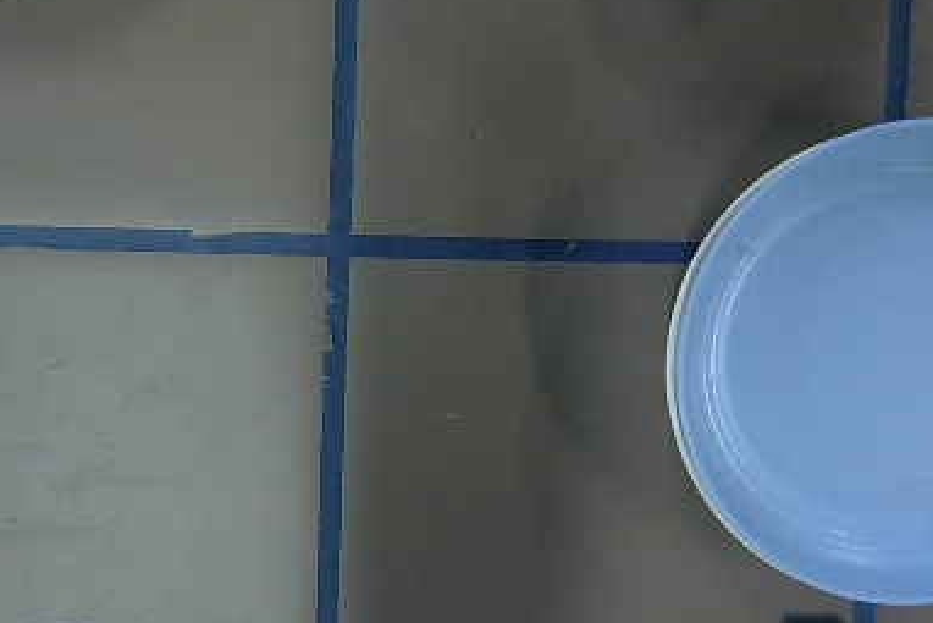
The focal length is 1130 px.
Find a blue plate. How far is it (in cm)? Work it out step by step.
Position in the image: (892, 353)
Opposite edges: (889, 125), (889, 602)
Size in pixels = 602 − 125 = 477 px
Actual size ≈ 20.0 cm
Distance from the camera = focal length × actual size ÷ size in pixels = 1130 × 20.0 ÷ 477 = 47.4 cm
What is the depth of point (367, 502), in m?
0.495
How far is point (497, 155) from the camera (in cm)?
49.0
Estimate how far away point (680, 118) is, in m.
0.492
